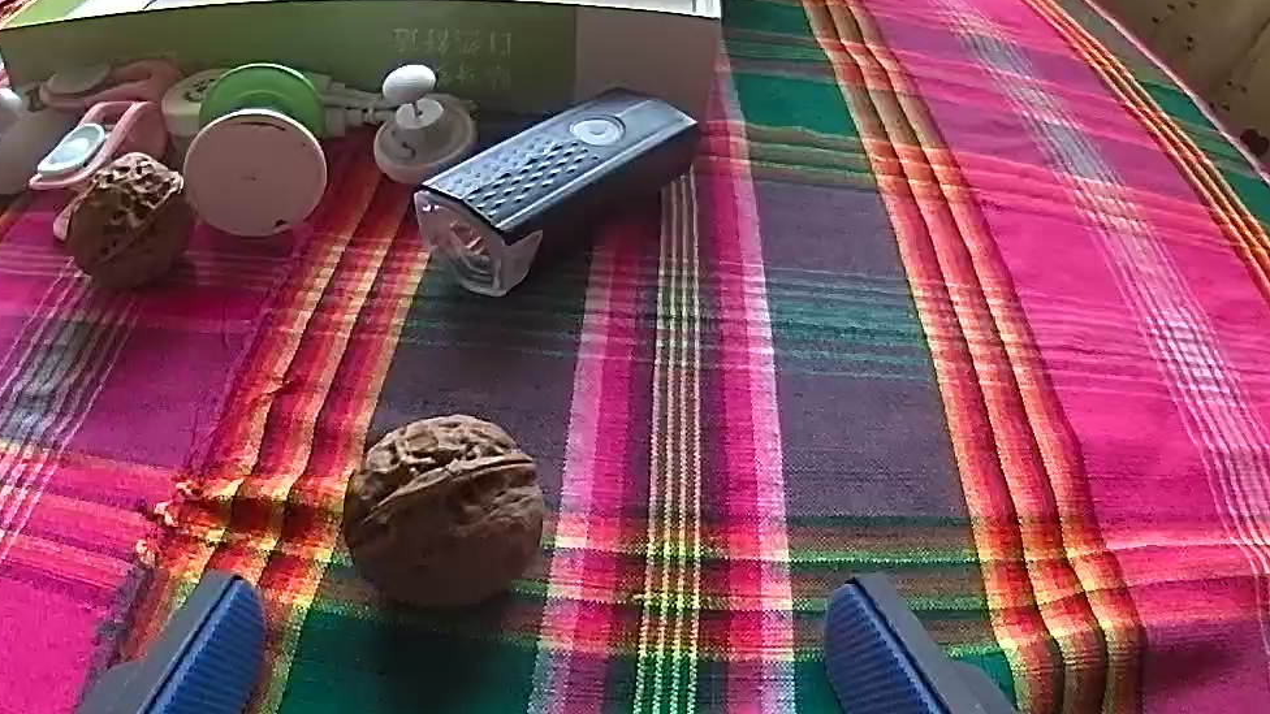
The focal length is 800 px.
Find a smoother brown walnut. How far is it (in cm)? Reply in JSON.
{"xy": [445, 503], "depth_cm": 10.8}
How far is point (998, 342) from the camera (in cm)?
15.8
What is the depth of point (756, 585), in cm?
12.1
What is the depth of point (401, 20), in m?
0.197
